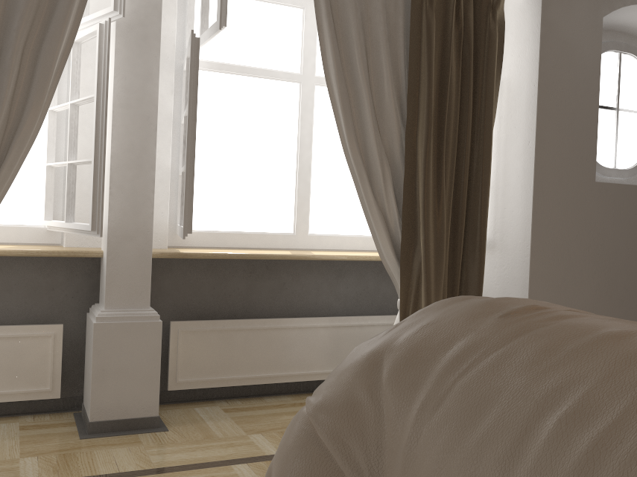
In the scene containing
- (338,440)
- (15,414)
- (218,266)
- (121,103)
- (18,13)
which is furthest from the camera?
(218,266)

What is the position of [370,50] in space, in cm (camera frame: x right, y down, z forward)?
(25, -89, 309)

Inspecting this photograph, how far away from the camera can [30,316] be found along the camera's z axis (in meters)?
3.17

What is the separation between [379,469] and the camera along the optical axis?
79 cm

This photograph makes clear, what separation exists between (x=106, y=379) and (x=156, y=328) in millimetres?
300

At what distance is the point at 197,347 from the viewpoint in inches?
134

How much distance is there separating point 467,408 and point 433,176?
8.17ft

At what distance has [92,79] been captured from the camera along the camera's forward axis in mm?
3228

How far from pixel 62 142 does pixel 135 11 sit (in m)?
0.79

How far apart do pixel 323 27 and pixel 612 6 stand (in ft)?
5.28

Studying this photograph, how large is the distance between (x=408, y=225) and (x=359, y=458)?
2.35m

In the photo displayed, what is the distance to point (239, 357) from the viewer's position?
350 cm

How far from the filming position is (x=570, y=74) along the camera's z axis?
3.32m

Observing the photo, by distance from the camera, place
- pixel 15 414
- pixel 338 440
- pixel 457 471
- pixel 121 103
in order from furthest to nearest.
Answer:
pixel 15 414
pixel 121 103
pixel 338 440
pixel 457 471

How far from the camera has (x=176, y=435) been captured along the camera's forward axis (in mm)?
2961

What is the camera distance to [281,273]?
3694 millimetres

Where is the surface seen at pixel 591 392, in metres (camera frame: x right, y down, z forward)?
(0.25, 0.14, 0.62)

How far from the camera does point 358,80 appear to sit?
9.91 feet

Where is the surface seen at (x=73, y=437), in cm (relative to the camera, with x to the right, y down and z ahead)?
(-106, 86, 288)

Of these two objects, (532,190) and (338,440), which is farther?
(532,190)

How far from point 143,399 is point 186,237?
3.06ft

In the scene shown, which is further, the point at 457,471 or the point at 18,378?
the point at 18,378

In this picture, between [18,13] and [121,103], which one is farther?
[121,103]
